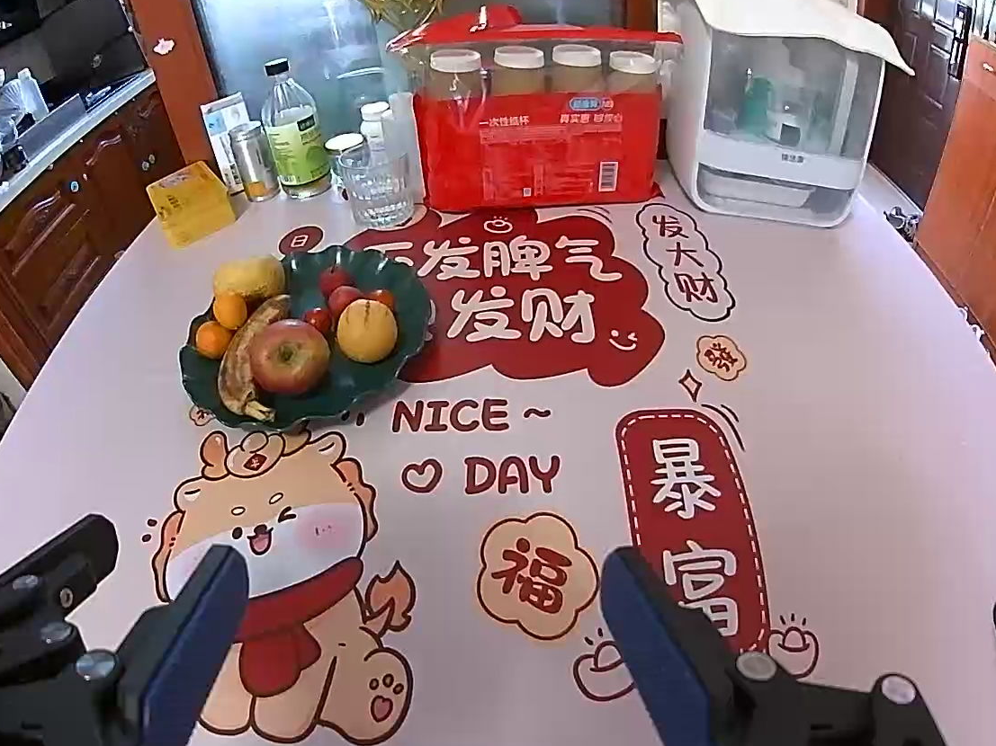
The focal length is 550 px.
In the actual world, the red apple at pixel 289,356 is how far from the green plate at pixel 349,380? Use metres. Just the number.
0.06
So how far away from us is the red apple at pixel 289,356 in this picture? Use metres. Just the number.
0.44
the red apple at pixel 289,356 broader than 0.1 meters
No.
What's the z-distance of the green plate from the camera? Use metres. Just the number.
0.47
